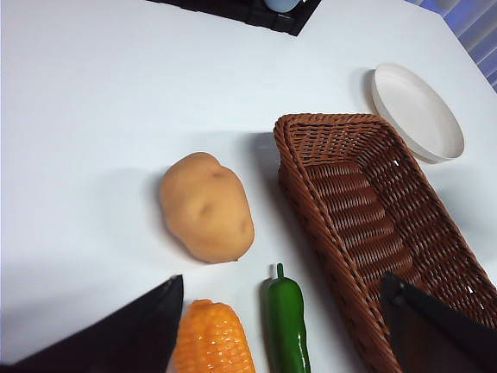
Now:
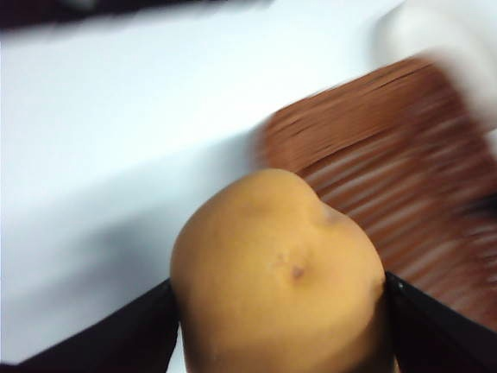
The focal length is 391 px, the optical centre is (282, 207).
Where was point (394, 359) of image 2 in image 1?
on the gripper
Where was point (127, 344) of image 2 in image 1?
on the gripper
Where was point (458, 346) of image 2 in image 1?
on the gripper
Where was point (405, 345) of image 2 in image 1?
on the gripper
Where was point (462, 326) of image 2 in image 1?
on the gripper
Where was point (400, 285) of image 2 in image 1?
on the gripper
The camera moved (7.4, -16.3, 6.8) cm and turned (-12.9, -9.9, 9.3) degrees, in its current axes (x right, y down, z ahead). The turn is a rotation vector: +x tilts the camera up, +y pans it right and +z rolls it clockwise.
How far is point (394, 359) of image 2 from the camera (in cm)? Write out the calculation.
In image 1: it moves with the camera, so can't triangulate
Estimated depth ≈ 11.7 cm
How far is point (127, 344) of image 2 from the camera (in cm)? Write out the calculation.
In image 1: it moves with the camera, so can't triangulate
Estimated depth ≈ 9.2 cm
